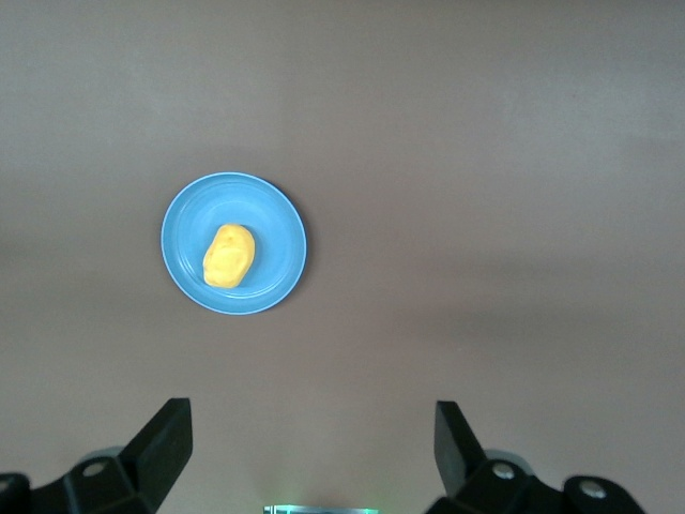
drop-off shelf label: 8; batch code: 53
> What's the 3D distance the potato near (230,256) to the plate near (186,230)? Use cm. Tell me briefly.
roughly 8.6 cm
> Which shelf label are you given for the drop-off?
Shelf label 8.
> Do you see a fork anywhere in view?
No, there isn't one.
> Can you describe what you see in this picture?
A lumpy yellow object sits on a round blue plate on a plain greyish surface, with two dark gripper fingers at the bottom of the view.
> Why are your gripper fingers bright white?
They aren't white; they're black.
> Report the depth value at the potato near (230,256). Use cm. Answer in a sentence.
I'd estimate 54.8 cm.
